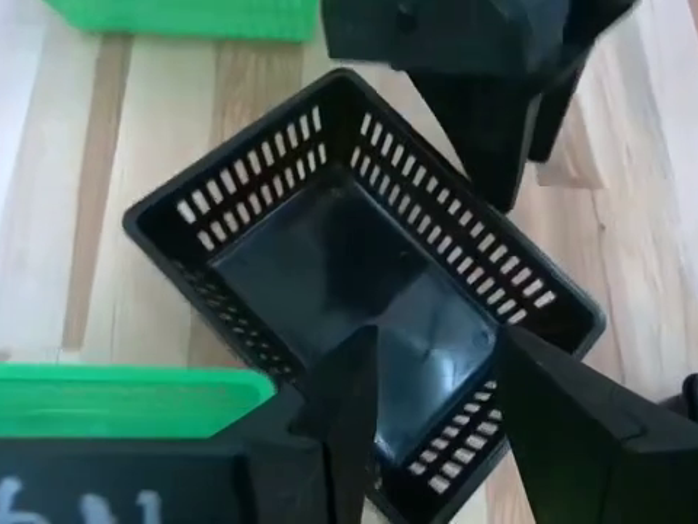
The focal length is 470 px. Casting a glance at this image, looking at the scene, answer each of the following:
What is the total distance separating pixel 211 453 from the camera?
0.036 m

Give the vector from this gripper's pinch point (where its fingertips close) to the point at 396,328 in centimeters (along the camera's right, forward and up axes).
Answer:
(0.3, 11.7, -1.3)

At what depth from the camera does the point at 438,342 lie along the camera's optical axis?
0.224 m

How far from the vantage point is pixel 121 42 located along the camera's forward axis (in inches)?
10.42

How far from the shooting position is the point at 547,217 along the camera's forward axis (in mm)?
252

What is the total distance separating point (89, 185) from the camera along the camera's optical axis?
0.238 m

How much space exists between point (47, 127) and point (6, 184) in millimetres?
34

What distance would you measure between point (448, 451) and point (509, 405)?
11.2 cm

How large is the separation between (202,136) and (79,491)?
0.235 m

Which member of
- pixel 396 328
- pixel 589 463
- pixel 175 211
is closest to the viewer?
pixel 589 463

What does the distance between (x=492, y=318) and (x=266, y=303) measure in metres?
0.109

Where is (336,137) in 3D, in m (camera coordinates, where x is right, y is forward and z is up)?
(-0.005, 0.228, 0.060)

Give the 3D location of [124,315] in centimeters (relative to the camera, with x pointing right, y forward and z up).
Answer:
(-10.0, 22.0, -2.4)

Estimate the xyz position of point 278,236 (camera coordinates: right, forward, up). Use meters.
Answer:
(-0.034, 0.234, 0.012)

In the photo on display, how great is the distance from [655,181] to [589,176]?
43 mm

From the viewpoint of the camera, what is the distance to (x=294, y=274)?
229mm

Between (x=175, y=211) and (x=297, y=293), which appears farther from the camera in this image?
(x=297, y=293)

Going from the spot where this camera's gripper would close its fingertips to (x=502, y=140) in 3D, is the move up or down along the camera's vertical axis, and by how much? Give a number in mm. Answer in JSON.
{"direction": "up", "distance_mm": 64}

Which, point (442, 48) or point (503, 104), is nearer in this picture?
point (442, 48)

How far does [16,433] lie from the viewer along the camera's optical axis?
0.664 ft

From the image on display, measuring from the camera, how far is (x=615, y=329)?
0.769 feet

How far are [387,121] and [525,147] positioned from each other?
0.191 feet

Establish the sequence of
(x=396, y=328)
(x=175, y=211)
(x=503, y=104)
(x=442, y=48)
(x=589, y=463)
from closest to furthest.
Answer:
(x=589, y=463)
(x=442, y=48)
(x=503, y=104)
(x=175, y=211)
(x=396, y=328)

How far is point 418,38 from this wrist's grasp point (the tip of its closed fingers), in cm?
7.4

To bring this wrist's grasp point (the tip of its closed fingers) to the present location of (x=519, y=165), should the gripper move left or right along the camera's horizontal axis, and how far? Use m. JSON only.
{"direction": "right", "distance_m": 0.045}

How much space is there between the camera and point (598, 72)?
28.7 centimetres

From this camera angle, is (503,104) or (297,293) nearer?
(503,104)
